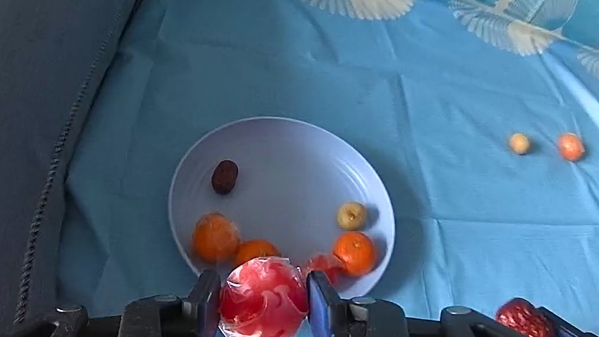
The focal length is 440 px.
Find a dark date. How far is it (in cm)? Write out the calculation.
Pixel: (224, 177)
Opposite edges: (219, 194), (230, 160)
Size in the image = sqrt((230 - 219)^2 + (194 - 160)^2) = 36 px
Physical size ≈ 3.3 cm
Distance = focal length * physical size / size in the image = 440 * 3.3 / 36 = 40.3 cm
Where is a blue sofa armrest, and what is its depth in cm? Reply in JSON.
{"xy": [3, 88], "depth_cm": 26.5}
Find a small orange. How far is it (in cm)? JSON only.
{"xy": [570, 147], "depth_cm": 50.1}
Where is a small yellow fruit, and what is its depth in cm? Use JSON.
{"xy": [350, 215], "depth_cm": 38.0}
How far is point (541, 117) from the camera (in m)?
0.55
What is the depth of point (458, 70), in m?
0.57
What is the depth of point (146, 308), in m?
0.10
